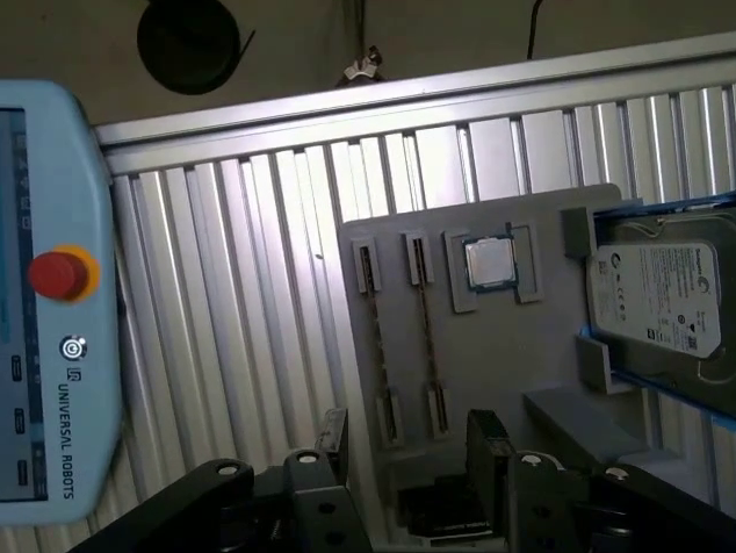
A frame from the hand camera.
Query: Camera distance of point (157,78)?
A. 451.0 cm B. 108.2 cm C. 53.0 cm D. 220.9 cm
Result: B.
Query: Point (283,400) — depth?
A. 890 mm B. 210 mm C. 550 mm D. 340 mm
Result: D.
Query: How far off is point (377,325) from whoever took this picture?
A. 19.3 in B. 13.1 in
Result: B.
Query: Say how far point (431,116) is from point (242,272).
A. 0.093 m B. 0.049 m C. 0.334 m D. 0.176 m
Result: D.
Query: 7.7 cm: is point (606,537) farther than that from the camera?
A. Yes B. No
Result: A.
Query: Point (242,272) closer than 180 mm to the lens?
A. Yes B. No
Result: B.
